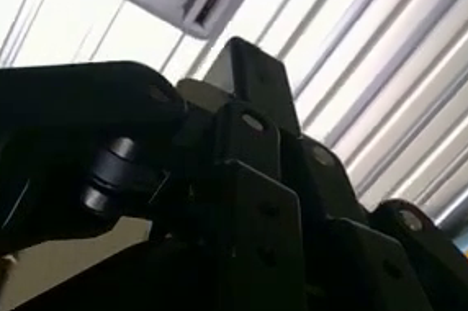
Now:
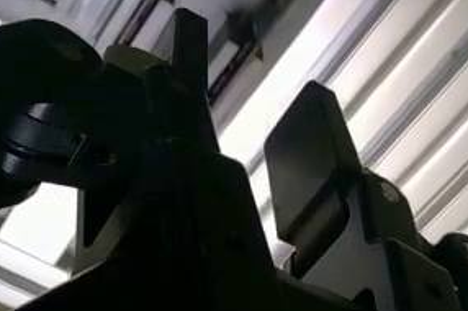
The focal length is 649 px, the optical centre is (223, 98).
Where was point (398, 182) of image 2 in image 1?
[344, 74]
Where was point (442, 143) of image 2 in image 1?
[373, 43]
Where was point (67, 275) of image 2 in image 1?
hidden
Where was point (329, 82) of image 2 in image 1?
out of view
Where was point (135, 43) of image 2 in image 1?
out of view
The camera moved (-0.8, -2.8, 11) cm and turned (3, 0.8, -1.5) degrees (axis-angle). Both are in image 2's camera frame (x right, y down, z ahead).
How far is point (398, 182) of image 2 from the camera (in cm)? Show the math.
In image 1: (344, 74)
Lens distortion: small
With the camera's turn undone = (344, 74) rotated by (-3, -0.8, 1.5) degrees = (335, 111)
Shift in y = 111 - 182 = -71 px
Pixels from centre = 111 - 98 = 13 px
Depth = (focal length · move down - pixels from centre · move ahead) / shift = (649 · (-2.8) - 13 · 11) / (-71) = (-1817.2 - 143) / (-71) = -1960.2 / (-71) = 27.6 cm
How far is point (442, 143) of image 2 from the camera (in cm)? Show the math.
In image 1: (373, 43)
Lens distortion: small
With the camera's turn undone = (373, 43) rotated by (-3, -0.8, 1.5) degrees = (364, 81)
Shift in x = 364 - 442 = -78 px
Pixels from centre = 364 - 223 = 141 px
Depth = (focal length · move right - pixels from centre · move ahead) / shift = (649 · (-0.8) - 141 · 11) / (-78) = (-519.2 - 1551) / (-78) = -2070.2 / (-78) = 26.5 cm
